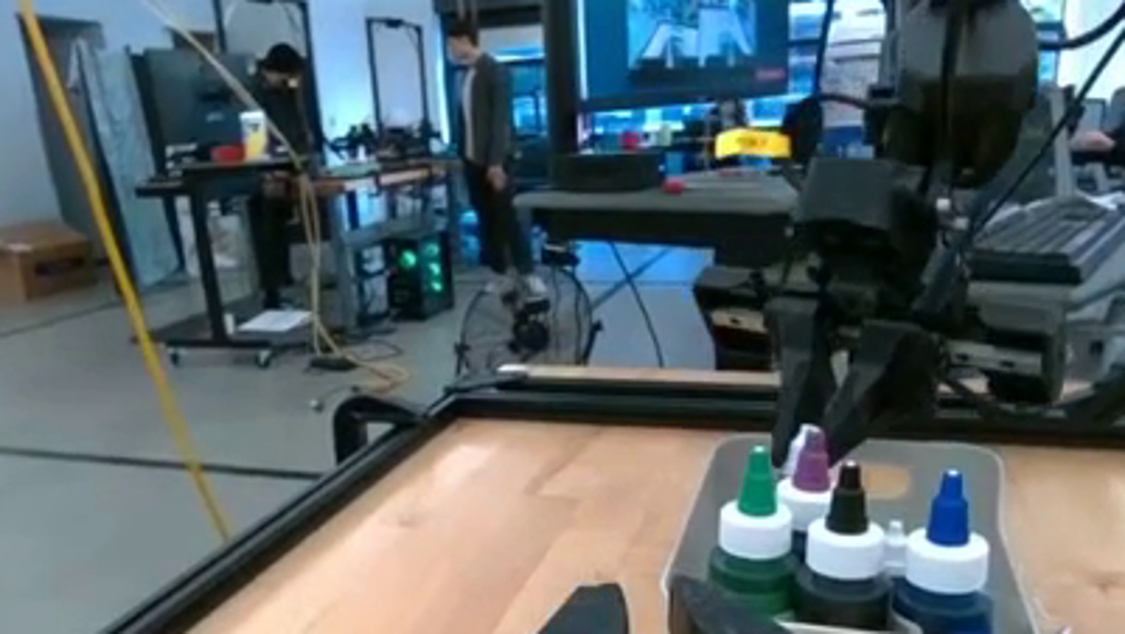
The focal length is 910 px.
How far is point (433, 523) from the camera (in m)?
0.61
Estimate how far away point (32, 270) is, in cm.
581.2
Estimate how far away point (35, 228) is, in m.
5.97
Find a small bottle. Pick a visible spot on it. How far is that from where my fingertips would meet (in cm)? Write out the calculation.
Where the fingertips would meet: pixel (638, 604), depth ≈ 11.0 cm
Small bottle: pixel (750, 559), depth ≈ 34.6 cm
Ahead = object depth - fingertip depth = 34.6 - 11.0 = 23.6 cm
Right of the fingertips ≈ 6.5 cm
Down from the fingertips ≈ 2.4 cm
Straight-line distance = sqrt(ahead^2 + right^2 + down^2) = sqrt(23.6^2 + 6.5^2 + 2.4^2) = 24.6 cm
